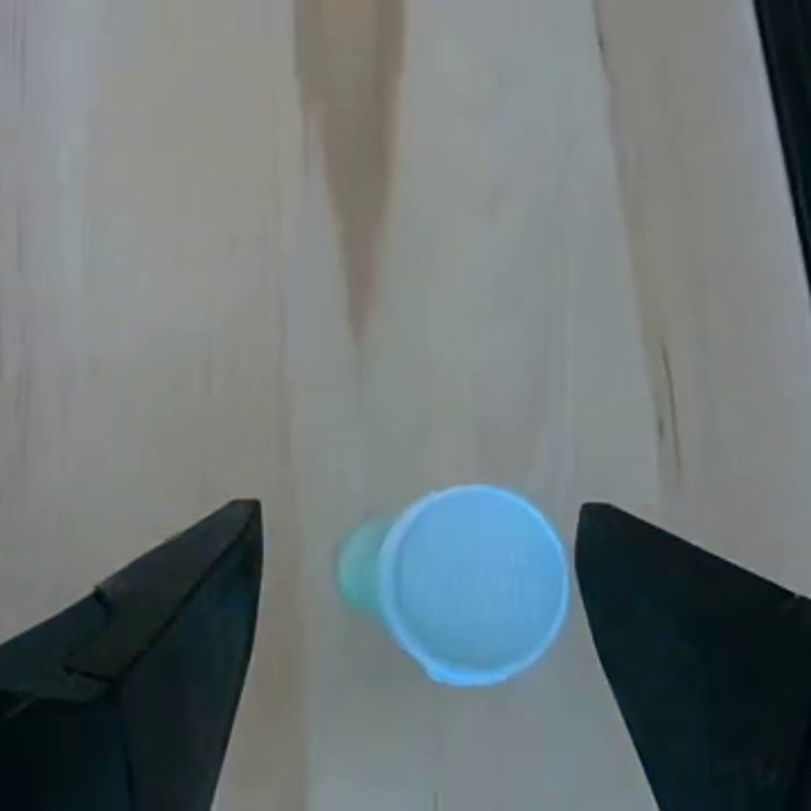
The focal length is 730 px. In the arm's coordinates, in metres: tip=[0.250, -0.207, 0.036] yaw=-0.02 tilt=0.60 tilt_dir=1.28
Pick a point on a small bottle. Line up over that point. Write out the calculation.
Small bottle: pixel (474, 580)
Spot straight below the gripper: (434, 539)
Gap right in the image: about 0.001 m
Gap up in the image: about -0.006 m
Image right, in the arm's axes = (cos(yaw), sin(yaw)) = (cos(-0.02), sin(-0.02)) = (1.000, -0.020)
Image up, in the arm's axes = (-sin(yaw), cos(yaw)) = (0.020, 1.000)
Move = gap right * image right + gap up * image up = 0.001 * (1.000, -0.020) + (-0.006) * (0.020, 1.000) = (0.001, -0.006) m
Target = tip + move = (0.250, -0.207) + (0.001, -0.006) = (0.251, -0.213) m
Distance to move = sqrt(0.001^2 + (-0.006)^2) = 0.006 m
Lined up before the move (within 0.02 m)? 0.006 < 0.02, so yes
